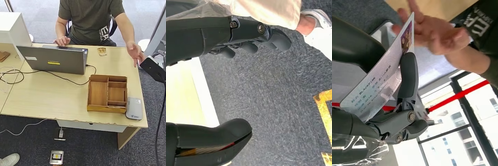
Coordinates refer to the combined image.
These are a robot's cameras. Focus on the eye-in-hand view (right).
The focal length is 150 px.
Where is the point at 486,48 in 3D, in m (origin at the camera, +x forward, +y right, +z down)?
(0.760, 0.341, -0.168)

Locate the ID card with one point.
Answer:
(379, 81)

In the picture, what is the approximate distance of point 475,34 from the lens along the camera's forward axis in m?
0.77

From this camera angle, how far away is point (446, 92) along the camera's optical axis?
356.5 cm

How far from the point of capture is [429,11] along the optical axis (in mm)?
484

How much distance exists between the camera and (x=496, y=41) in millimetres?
709

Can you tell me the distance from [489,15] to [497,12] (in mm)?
30

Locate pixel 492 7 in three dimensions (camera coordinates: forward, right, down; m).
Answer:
(0.681, 0.332, -0.326)

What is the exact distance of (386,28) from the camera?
142.1cm

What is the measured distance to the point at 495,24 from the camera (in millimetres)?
700

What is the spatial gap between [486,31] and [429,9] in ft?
1.24

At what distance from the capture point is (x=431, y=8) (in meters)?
0.48

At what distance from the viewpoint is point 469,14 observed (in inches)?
29.44
